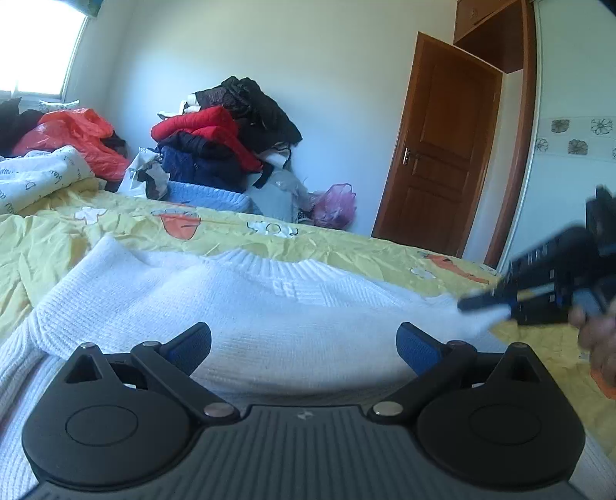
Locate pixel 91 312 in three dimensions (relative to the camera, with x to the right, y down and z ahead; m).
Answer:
(-0.155, 0.041, 0.165)

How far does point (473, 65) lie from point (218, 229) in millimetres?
2645

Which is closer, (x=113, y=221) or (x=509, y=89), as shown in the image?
(x=113, y=221)

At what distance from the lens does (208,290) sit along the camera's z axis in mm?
233

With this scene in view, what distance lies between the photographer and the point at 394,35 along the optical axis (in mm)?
1761

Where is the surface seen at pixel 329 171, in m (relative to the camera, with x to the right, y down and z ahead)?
(0.198, -0.658, 2.153)

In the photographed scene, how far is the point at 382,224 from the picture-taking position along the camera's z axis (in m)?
2.246

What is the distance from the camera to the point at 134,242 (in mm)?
333

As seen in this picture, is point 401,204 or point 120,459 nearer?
point 120,459

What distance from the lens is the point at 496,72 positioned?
69.50 inches

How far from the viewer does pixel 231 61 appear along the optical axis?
1.853 m

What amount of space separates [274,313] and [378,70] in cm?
231.1

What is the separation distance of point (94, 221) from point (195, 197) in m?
0.414

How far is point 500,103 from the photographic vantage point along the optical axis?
6.096 ft

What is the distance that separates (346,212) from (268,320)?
187.1 centimetres

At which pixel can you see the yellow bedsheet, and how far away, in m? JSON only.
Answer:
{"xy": [77, 231], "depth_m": 0.287}

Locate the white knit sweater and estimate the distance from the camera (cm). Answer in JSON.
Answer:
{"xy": [270, 308], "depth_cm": 25.5}

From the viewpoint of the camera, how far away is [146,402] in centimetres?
5.6
